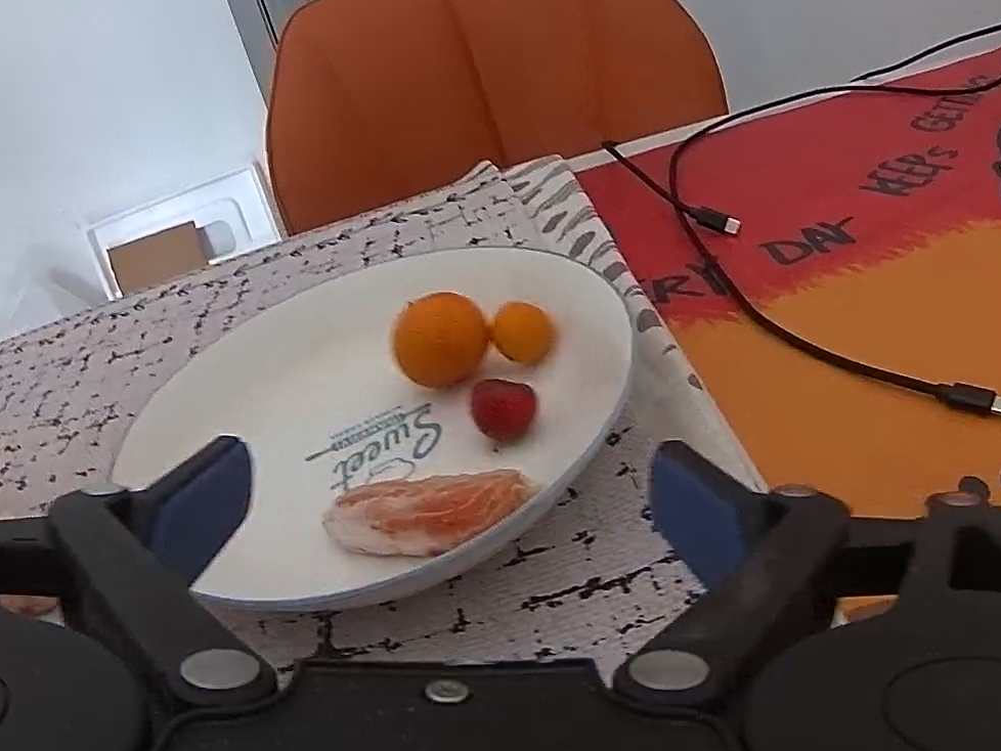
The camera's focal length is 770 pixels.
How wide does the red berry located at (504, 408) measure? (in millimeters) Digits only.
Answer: 24
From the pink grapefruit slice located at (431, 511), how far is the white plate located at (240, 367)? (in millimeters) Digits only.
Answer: 150
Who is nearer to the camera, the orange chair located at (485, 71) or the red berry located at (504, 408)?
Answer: red berry
